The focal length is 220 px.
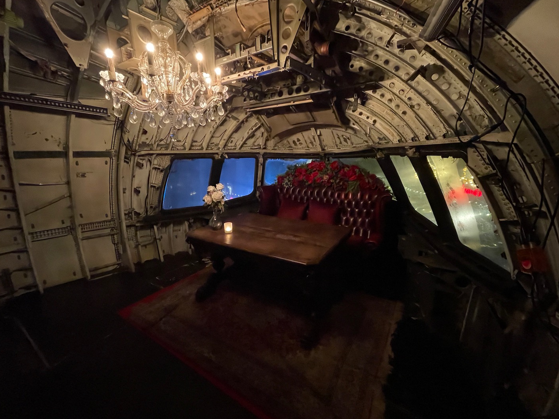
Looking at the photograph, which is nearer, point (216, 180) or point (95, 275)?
point (95, 275)

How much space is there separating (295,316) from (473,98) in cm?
320

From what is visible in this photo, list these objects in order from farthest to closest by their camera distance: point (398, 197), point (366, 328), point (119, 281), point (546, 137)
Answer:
point (398, 197) > point (119, 281) > point (366, 328) > point (546, 137)

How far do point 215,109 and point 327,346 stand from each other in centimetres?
438

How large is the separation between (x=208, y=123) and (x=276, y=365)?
445 centimetres

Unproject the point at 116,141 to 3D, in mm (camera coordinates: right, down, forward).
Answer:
(-2838, -1188, 3732)

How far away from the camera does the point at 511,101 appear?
1.83m

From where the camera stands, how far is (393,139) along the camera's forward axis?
3.58m

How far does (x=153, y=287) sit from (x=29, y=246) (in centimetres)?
184

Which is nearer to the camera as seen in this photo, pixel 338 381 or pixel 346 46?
pixel 338 381

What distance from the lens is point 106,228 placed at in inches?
158

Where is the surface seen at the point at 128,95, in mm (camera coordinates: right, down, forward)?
(-1635, -1243, 2324)

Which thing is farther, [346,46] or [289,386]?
[346,46]

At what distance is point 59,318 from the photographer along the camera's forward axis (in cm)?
293

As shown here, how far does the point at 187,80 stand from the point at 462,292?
428 cm

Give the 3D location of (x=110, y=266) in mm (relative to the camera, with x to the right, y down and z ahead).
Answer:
(-3212, 1072, 4119)

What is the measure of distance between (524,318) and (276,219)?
313cm

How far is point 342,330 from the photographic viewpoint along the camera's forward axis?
2766 mm

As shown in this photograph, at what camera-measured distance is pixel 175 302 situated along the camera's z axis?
3309 mm

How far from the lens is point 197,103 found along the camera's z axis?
116 inches

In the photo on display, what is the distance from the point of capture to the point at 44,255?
3443 millimetres

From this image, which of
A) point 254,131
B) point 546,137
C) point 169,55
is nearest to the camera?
point 546,137

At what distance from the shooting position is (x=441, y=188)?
3571mm
